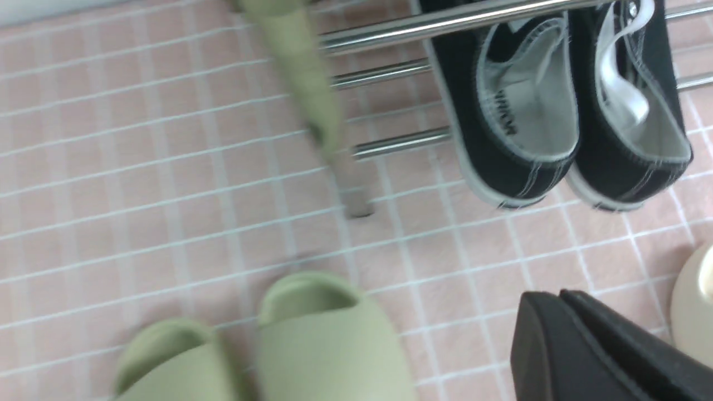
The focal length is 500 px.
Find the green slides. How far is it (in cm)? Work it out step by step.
Location: (312, 340)
Edge pixels: (258, 336), (398, 336)
Size in the image = 398 - 258 = 140 px
Real size ≈ 11.0 cm
Depth = focal length · real size / size in the image = 500 · 11.0 / 140 = 39.3 cm
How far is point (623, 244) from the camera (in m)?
0.430
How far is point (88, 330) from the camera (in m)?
0.443
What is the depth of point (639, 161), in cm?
30.2
